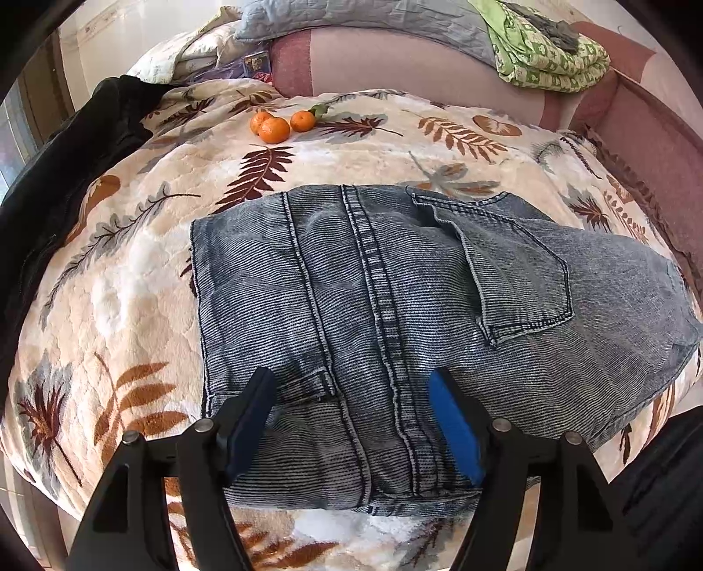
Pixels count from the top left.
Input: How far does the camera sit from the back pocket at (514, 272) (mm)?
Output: 141 mm
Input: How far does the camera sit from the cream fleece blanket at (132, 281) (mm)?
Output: 159 mm
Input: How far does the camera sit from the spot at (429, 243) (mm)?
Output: 136 mm
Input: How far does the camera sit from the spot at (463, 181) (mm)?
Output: 262 mm
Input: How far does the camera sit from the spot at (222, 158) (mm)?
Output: 263 mm
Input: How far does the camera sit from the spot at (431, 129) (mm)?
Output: 335 mm
